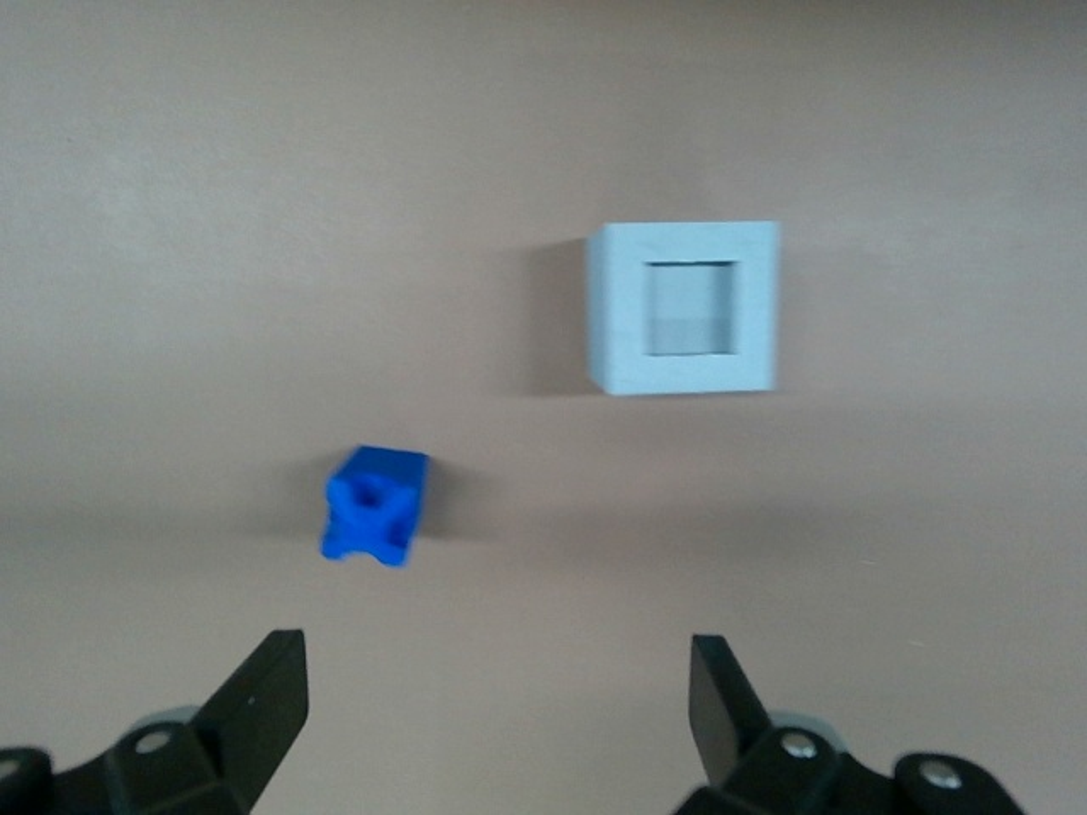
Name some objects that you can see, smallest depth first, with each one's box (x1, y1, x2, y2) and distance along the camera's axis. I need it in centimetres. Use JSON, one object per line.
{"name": "blue plastic block", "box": [321, 447, 428, 567], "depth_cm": 35.3}
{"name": "blue plastic block", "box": [586, 222, 778, 396], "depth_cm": 35.9}

